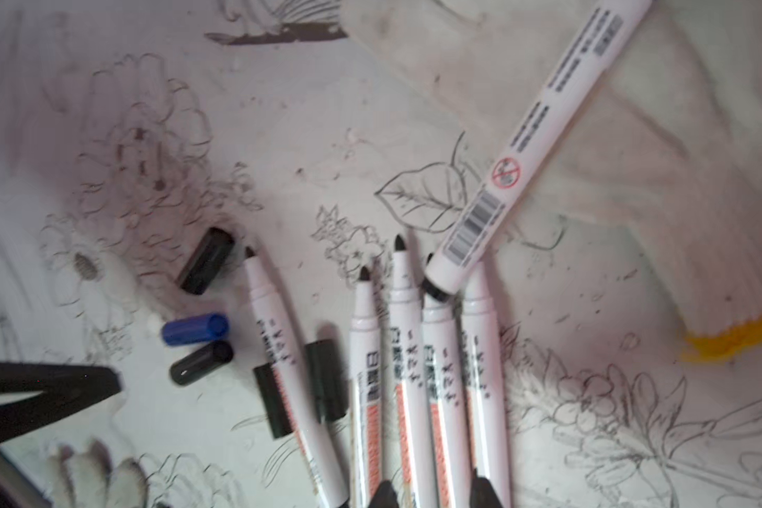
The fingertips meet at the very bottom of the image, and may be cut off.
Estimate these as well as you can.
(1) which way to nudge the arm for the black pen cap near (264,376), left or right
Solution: left
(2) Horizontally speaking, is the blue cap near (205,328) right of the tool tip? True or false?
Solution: False.
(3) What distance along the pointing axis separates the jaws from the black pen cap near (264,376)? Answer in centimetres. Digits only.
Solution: 7.4
